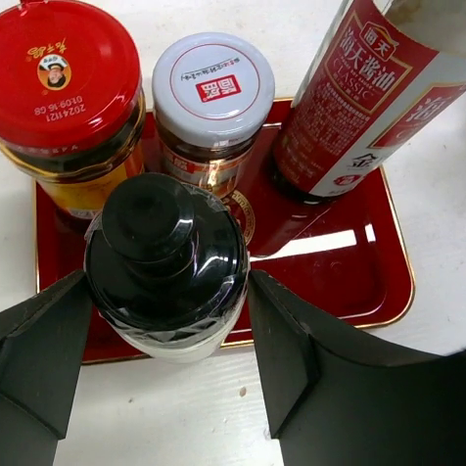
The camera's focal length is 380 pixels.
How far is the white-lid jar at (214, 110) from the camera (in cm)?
18.8
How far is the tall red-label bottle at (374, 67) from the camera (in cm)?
16.7
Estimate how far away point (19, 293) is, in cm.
25.2
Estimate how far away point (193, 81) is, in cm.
18.7
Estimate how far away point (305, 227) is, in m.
0.269
